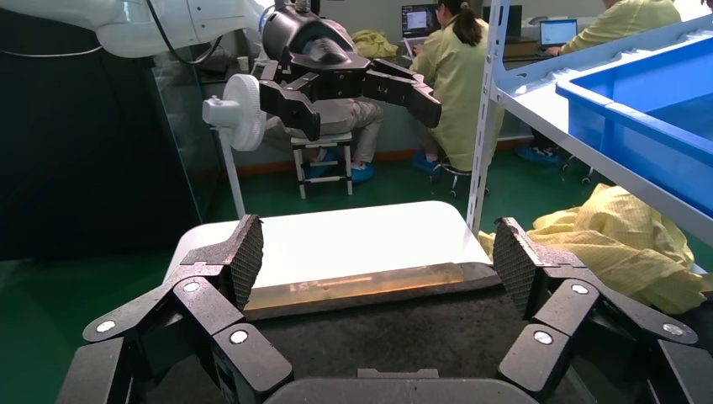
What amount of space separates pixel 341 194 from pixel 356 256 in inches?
72.35

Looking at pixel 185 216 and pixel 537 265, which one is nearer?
pixel 537 265

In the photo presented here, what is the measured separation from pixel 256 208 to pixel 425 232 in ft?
6.029

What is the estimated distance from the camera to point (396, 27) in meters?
2.721

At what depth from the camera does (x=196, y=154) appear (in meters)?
1.975

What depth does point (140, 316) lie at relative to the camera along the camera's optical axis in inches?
3.54

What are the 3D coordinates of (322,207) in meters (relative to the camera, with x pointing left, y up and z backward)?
(0.236, -0.008, -2.372)

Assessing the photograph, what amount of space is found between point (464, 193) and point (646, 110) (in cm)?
204.7

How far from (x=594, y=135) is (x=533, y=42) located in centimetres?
272.4

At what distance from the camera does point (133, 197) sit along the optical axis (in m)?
1.719

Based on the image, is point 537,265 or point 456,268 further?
point 456,268

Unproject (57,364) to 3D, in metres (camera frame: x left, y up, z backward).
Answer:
(1.184, -0.619, -1.427)

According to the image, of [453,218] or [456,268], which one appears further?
[453,218]

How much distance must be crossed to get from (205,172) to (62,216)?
2.287ft

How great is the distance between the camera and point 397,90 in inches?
13.17

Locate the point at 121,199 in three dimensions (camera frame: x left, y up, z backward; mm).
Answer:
(1119, 34, -1715)

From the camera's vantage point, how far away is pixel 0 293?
176.0 centimetres

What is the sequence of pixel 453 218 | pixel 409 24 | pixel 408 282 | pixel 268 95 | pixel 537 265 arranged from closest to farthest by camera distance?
pixel 537 265
pixel 268 95
pixel 408 282
pixel 453 218
pixel 409 24

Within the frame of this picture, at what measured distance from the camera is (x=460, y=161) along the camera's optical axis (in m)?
2.362

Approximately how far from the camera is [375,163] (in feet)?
9.366

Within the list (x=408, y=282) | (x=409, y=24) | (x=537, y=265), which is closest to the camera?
(x=537, y=265)

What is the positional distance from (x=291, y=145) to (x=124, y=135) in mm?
937

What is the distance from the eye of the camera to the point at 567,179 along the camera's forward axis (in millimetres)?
2572
